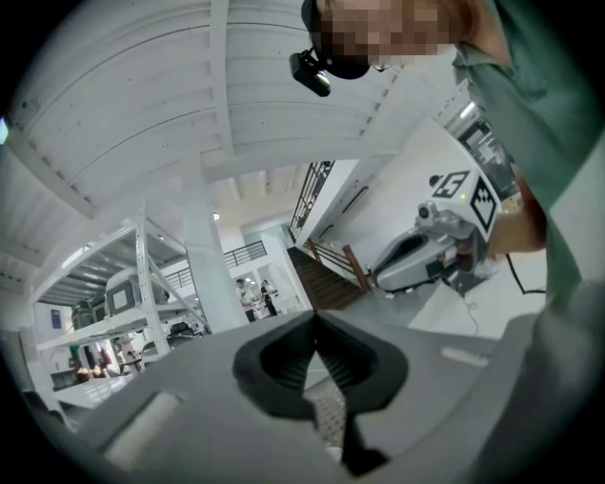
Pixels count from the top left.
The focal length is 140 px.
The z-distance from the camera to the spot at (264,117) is 1.19 meters.
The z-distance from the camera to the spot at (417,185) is 2.14 meters.
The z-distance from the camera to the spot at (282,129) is 1.38 meters.
